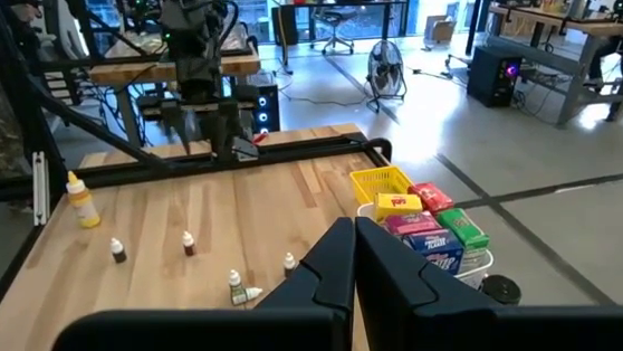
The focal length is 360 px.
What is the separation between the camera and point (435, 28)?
5.069 m

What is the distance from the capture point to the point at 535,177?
235.1 cm

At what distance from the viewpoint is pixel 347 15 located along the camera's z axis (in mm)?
4766

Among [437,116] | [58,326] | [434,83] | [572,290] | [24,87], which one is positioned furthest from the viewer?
[434,83]

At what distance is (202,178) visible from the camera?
87.2 cm

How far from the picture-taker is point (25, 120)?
0.733 m

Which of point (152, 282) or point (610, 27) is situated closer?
point (152, 282)

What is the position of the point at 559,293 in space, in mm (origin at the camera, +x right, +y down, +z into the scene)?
(1110, 526, 1563)

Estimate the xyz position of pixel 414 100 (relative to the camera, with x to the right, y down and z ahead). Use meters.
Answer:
(1.033, -0.751, 3.576)

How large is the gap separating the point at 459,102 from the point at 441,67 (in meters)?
1.104

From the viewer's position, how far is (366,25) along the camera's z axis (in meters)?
4.977

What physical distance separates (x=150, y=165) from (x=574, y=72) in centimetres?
320.6

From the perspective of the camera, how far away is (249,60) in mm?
1763

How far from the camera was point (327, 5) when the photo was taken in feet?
13.642

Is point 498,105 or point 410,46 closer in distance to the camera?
point 498,105

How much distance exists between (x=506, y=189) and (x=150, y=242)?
2.192 meters

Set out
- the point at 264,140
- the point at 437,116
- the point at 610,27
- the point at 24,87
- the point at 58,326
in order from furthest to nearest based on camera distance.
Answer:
the point at 437,116 → the point at 610,27 → the point at 264,140 → the point at 24,87 → the point at 58,326

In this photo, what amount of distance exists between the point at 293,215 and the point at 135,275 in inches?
11.80

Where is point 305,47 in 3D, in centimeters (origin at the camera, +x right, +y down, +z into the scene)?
(-8.2, -187.5, 532.9)

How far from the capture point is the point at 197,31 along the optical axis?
53.3 centimetres

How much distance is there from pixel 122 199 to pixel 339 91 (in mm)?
3262

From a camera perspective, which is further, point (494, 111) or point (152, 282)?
point (494, 111)

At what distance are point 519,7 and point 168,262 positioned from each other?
12.359 ft
